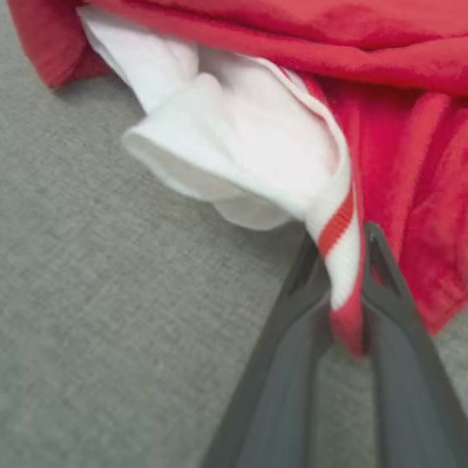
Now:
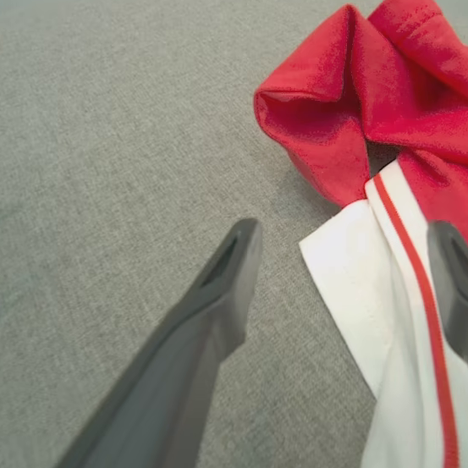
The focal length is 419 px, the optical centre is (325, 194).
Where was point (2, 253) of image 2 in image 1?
out of view
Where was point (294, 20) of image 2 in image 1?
out of view
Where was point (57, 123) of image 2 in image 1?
out of view
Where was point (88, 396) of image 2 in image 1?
out of view
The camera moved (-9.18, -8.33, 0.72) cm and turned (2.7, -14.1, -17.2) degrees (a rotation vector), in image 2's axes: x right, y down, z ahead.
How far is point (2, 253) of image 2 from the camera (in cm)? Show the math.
Match in image 1: out of view, so can't triangulate
Depth by eye ≈ 18.2 cm
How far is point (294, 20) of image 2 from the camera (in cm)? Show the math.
Match in image 1: out of view, so can't triangulate
Depth by eye ≈ 31.8 cm
